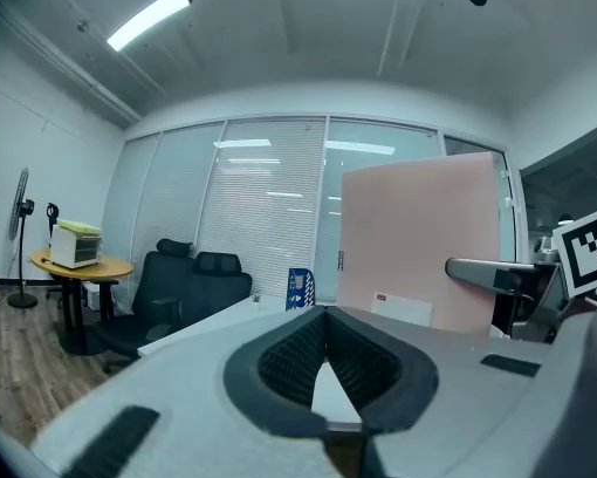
Prompt: Is the file holder at (x=297, y=287) less than 2 m out from the lens? Return JSON.
Response: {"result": true}

Prompt: How much distance separates the camera from the spot at (x=280, y=73) in metres? Return JSON.
Response: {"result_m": 1.90}

Prompt: Say the depth of the spot at (x=331, y=54). Give it in metres. Return JSON.
Response: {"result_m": 1.77}

Prompt: Camera distance of the spot at (x=363, y=66) in metres? Return JSON.
Response: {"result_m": 1.67}

